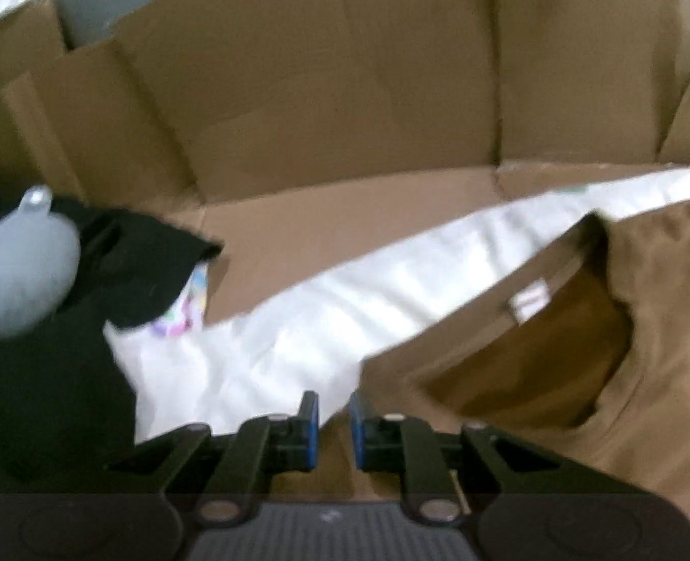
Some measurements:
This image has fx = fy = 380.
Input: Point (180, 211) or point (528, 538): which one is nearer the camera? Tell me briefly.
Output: Point (528, 538) is closest.
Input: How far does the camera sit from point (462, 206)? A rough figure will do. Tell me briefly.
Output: Estimated at 31 cm.
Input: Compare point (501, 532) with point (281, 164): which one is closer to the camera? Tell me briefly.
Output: I'd say point (501, 532).
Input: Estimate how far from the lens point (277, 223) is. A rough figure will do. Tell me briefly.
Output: That's 34 cm.
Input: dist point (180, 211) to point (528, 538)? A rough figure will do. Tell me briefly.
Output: It comes to 37 cm.
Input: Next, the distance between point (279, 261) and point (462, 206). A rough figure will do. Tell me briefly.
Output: Around 16 cm, point to point.
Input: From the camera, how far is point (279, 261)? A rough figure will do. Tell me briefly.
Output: The depth is 31 cm.
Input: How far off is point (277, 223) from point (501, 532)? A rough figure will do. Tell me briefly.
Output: Just about 32 cm.
